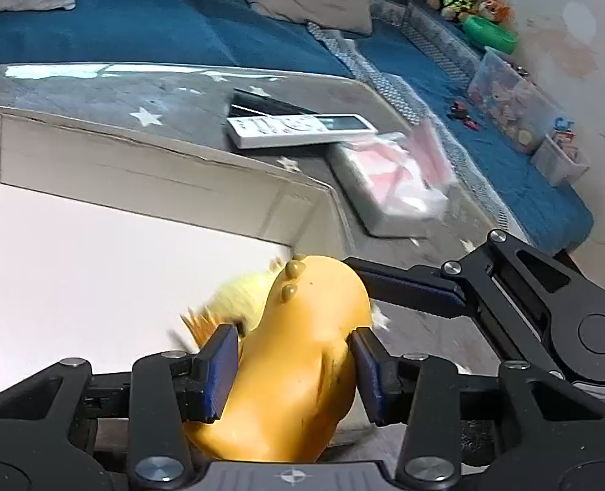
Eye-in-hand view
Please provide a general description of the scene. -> A black gripper holds a smooth yellow-orange toy at the edge of an open box, and a pale yellow fluffy item is partly visible behind the toy. Beyond the box, a remote control and a pack of tissues rest on a grey surface decorated with stars. Blue fabric-covered seating and containers of toys appear in the background.
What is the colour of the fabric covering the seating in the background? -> Mainly blue.
Are the camera and the spot at <292, 371> more than 7 cm apart? True or false? -> True.
Report the depth value at the point at <403, 138>. -> 47.5 cm.
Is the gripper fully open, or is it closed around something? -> The gripper is closed around an object.
